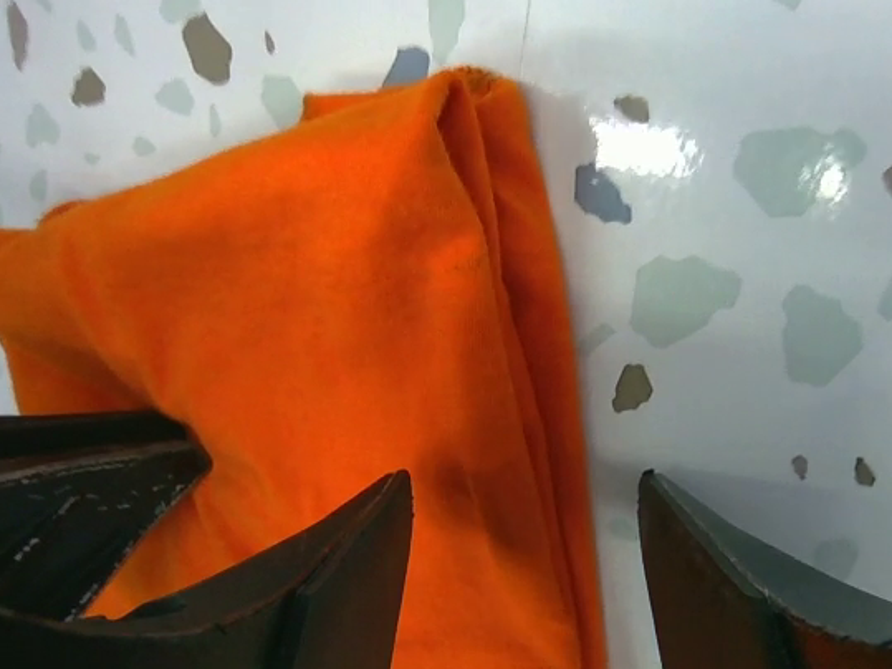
**Question:** How much farther forward along the gripper's pointing direction is the orange cloth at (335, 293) than the fingertips?
(a) 17 mm
(b) 30 mm
**Answer:** (b) 30 mm

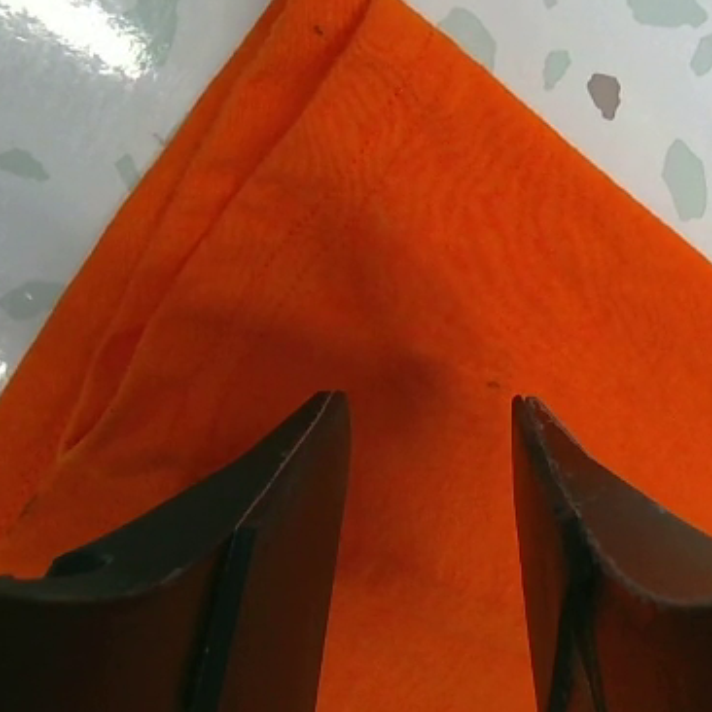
**Question:** How much farther forward along the gripper's pointing direction is the orange cloth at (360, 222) than the fingertips?
(a) 64 mm
(b) 34 mm
(c) 18 mm
**Answer:** (b) 34 mm

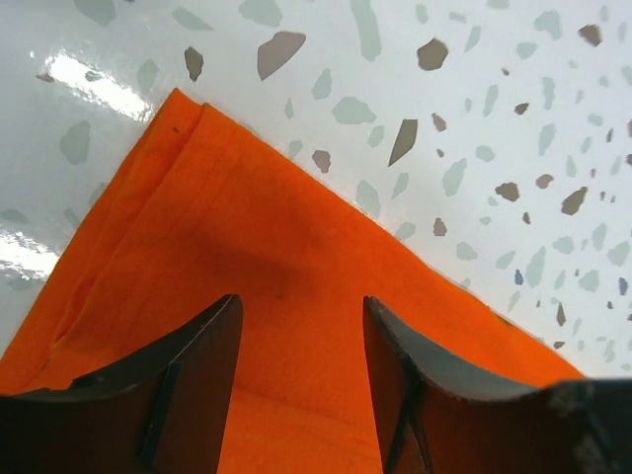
**Question:** How much farther forward along the gripper's pointing direction is the orange cloth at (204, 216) than the fingertips?
(a) 17 mm
(b) 34 mm
**Answer:** (b) 34 mm

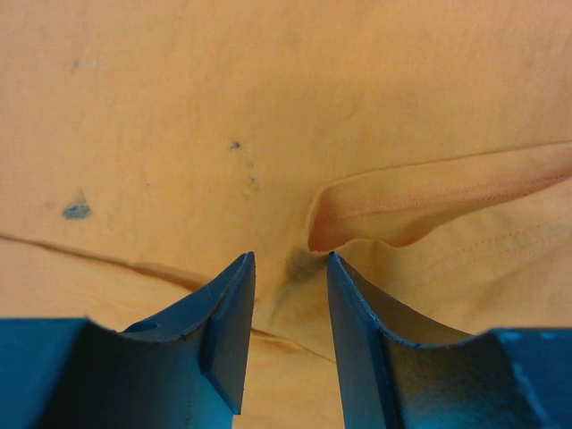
**Question:** How much farther forward along the gripper's pointing direction is the orange cloth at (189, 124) than the fingertips?
(a) 44 mm
(b) 27 mm
(c) 71 mm
**Answer:** (c) 71 mm

